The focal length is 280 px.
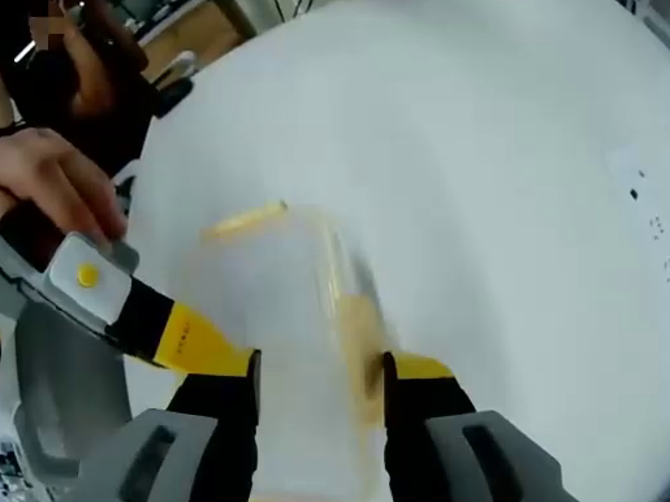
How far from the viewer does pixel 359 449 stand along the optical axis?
15.7 centimetres

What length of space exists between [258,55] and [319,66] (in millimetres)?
148

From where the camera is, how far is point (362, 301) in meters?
0.189

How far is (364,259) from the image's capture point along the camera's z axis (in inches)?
7.80

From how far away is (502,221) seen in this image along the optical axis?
172 mm

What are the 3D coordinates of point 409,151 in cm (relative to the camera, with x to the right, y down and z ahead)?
(6.2, -8.1, 21.1)

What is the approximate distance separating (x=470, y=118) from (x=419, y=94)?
5.7 cm

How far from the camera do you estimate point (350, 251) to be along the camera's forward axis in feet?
0.667

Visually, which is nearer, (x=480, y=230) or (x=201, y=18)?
(x=480, y=230)

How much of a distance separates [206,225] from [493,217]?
0.260 m

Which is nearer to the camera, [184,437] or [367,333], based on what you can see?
[184,437]

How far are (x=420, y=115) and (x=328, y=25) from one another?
0.255 metres

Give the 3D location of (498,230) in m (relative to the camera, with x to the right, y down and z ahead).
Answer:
(0.117, -0.012, 0.171)

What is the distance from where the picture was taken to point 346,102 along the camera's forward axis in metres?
0.250

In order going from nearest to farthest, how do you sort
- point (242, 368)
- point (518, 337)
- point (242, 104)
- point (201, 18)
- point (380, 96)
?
point (242, 368)
point (518, 337)
point (380, 96)
point (242, 104)
point (201, 18)

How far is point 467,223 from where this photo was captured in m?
0.181

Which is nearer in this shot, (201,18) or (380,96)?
(380,96)

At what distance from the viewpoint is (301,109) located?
26.6 cm

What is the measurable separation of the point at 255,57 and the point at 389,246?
1.225 feet

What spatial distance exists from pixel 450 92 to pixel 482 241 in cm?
14.8

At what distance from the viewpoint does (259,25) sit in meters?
1.448

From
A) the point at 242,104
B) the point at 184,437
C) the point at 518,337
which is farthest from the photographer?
the point at 242,104

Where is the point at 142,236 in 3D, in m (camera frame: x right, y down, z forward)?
(-0.252, -0.016, 0.298)
